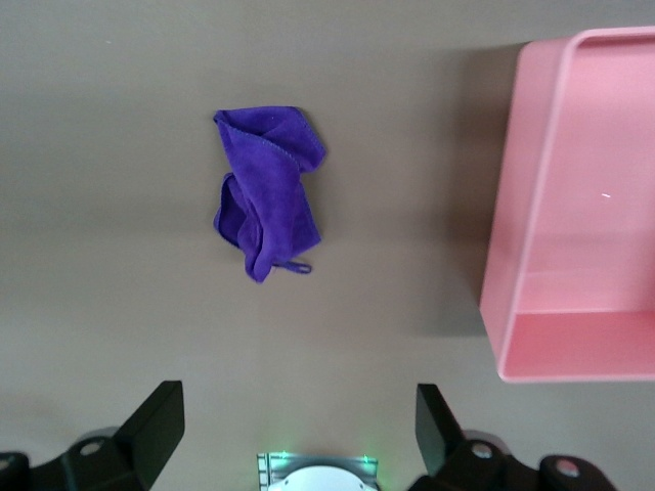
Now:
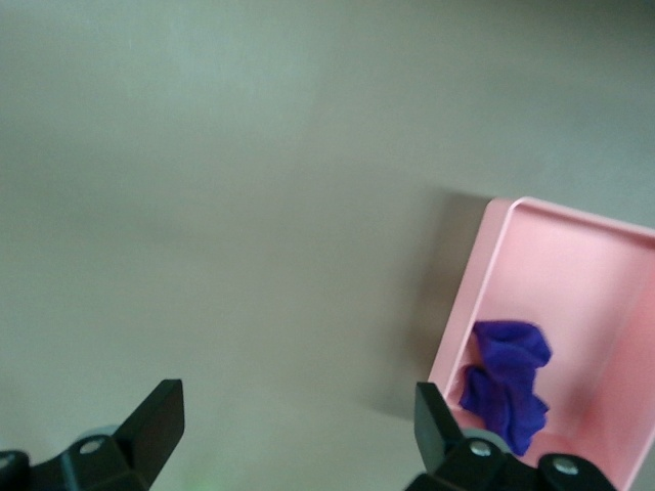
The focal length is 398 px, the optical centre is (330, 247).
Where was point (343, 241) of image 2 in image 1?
[339, 161]
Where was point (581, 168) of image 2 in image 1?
out of view
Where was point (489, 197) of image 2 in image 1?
[522, 44]
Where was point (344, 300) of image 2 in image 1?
[361, 230]
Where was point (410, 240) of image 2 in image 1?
[425, 135]
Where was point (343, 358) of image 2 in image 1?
[378, 293]
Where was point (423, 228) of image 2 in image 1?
[438, 114]
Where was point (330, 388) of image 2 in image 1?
[372, 326]
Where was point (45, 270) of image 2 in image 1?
[18, 293]
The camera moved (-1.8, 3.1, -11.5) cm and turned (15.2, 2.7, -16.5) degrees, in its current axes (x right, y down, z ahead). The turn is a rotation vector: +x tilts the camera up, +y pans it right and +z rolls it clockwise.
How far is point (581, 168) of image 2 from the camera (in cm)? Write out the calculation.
Same point in image 1: out of view, so can't triangulate
Estimated depth: about 48.1 cm
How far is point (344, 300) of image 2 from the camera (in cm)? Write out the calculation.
Same point in image 1: (361, 230)
Lens distortion: small
With the camera's turn undone = (361, 230) rotated by (-15.2, -2.7, 16.5) degrees = (331, 343)
Parallax in y = 343 - 300 = 43 px
Pixels from centre = 343 - 247 = 96 px
Depth = (focal length * move down - pixels from centre * move ahead) / parallax = (398 * 3.1 - 96 * (-11.5)) / 43 = (1233.8 - (-1104)) / 43 = 2337.8 / 43 = 54.4 cm
